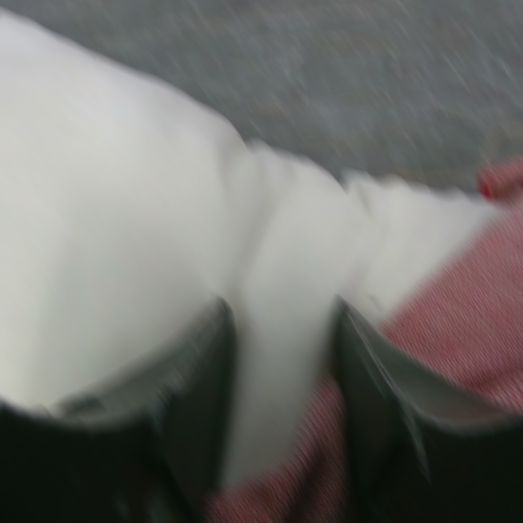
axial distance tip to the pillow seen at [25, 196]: 3.9 cm.
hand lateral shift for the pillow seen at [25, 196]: Left 8.9 cm.
